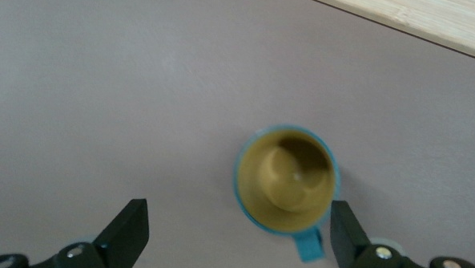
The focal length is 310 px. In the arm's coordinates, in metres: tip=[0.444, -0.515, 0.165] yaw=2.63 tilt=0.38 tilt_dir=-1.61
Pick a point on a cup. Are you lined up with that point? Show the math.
Cup: at (286, 179)
Spot straight below the gripper: (278, 199)
Offset right in the image ≈ 0.008 m
Offset up in the image ≈ 0.021 m
Image right, in the arm's axes = (cos(yaw), sin(yaw)) = (cos(2.63), sin(2.63)) = (-0.872, 0.490)
Image up, in the arm's axes = (-sin(yaw), cos(yaw)) = (-0.490, -0.872)
Move = offset right × image right + offset up × image up = 0.008 × (-0.872, 0.490) + 0.021 × (-0.490, -0.872) = (-0.017, -0.014) m
Target = tip + move = (0.444, -0.515) + (-0.017, -0.014) = (0.427, -0.529) m
Length of the move = √((-0.017)² + (-0.014)²) = 0.022 m
Lined up (within 0.02 m)? 0.022 ≥ 0.02, so no
